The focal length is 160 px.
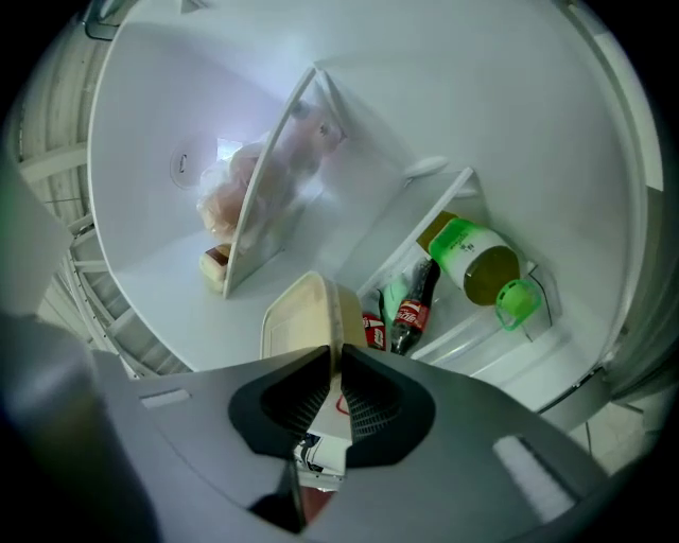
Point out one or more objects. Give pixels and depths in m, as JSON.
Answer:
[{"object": "nearby cola bottle", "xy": [413, 311], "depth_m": 0.283}]

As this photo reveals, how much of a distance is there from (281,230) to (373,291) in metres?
0.313

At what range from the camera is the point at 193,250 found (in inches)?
12.31

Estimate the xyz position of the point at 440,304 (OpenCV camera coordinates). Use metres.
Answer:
(0.209, 0.071, 0.296)

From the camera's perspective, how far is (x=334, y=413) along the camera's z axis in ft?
0.831

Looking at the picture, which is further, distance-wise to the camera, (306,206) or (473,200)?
(306,206)

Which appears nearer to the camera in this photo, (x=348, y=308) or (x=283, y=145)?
(x=348, y=308)

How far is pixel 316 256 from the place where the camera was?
529 mm

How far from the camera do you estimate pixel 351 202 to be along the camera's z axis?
422 mm

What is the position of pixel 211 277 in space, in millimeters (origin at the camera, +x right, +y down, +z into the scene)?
(-233, 12, 246)

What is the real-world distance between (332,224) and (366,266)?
16.3 cm

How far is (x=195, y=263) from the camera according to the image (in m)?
0.300

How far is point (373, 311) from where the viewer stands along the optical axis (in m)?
0.399

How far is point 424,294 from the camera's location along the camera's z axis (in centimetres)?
29.8

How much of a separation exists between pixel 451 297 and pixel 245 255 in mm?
410

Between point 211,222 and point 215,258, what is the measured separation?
80 millimetres

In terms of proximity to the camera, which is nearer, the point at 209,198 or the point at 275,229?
the point at 209,198

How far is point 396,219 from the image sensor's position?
0.400 m
